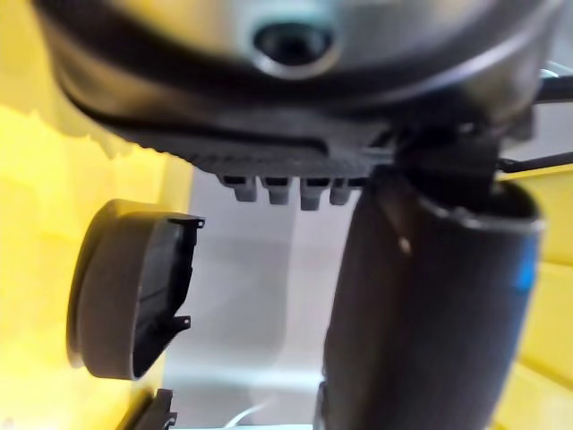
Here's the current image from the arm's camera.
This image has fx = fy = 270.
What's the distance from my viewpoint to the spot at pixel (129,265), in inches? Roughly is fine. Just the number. 7
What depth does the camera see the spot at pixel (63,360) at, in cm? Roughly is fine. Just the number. 17
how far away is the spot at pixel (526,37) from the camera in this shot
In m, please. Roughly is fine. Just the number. 0.04
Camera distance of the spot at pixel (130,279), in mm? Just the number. 176
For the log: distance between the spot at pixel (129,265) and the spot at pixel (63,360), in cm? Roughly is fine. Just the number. 7
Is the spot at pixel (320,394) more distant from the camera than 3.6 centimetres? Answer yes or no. yes
